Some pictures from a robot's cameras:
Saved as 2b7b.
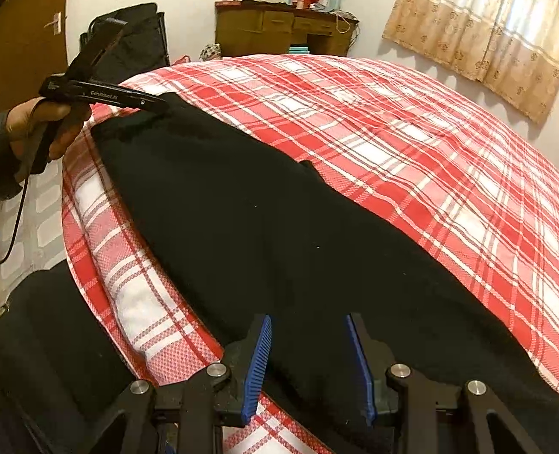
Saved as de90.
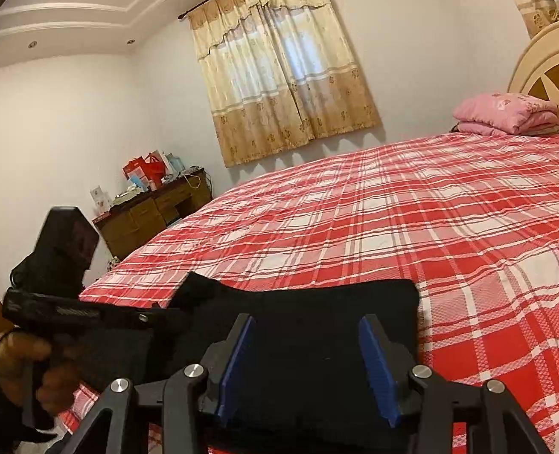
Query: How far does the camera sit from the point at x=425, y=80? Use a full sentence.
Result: The point at x=425, y=80 has a depth from the camera of 177.5 centimetres.
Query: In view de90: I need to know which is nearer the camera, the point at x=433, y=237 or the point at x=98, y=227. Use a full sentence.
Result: Looking at the point at x=433, y=237 and the point at x=98, y=227, what sits nearer the lens is the point at x=433, y=237.
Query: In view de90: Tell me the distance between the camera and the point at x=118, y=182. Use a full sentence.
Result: Looking through the camera, the point at x=118, y=182 is about 233.1 centimetres away.
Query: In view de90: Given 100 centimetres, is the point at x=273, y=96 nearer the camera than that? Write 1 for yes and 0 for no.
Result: 0
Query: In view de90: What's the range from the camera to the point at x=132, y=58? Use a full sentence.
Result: Relative to the camera, the point at x=132, y=58 sits at a depth of 254.3 centimetres.
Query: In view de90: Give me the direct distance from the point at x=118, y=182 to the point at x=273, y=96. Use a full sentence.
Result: Taking depth into account, the point at x=118, y=182 and the point at x=273, y=96 are 175.6 centimetres apart.
